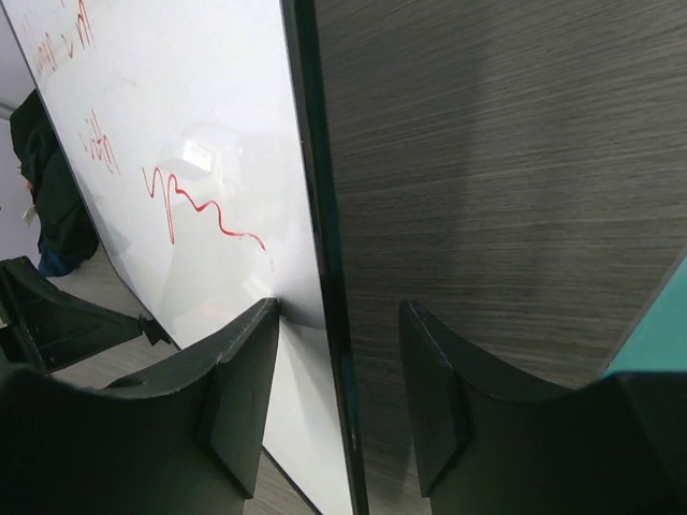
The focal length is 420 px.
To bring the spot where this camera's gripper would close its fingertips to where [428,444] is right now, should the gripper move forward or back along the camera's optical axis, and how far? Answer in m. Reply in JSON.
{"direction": "back", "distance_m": 0.052}

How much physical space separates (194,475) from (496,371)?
2.29 inches

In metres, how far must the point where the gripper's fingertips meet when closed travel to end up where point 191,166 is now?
0.083

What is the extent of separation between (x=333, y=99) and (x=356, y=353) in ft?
0.639

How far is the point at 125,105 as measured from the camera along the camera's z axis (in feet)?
0.668

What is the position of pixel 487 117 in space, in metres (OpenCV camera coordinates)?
(0.081, -0.079, 0.236)

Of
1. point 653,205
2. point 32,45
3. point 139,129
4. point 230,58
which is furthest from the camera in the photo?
point 32,45

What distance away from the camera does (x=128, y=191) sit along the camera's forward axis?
257mm

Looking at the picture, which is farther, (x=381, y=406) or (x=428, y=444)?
(x=381, y=406)

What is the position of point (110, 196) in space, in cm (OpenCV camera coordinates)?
(-17.0, -4.3, 30.1)

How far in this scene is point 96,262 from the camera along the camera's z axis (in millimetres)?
595

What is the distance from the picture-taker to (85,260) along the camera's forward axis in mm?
626

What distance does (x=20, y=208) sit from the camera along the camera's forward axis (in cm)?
75.9

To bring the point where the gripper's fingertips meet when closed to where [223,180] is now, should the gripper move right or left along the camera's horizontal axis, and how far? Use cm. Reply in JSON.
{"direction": "left", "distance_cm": 4.1}

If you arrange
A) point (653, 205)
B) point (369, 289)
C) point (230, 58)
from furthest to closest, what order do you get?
point (369, 289), point (653, 205), point (230, 58)

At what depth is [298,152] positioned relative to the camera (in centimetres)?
11.1

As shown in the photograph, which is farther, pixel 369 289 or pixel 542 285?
pixel 369 289

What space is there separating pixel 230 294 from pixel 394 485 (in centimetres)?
13.6

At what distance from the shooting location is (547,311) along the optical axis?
0.635 feet

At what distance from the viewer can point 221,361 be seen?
87 millimetres

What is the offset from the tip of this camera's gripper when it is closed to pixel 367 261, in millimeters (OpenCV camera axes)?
(17, -15, 121)

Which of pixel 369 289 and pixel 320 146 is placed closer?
pixel 320 146

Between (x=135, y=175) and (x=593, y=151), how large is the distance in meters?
0.236

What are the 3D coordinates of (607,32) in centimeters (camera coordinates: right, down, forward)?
(12.8, -11.0, 20.4)

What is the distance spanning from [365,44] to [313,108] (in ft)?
0.815

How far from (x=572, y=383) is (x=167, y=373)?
170 mm

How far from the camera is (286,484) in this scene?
273mm
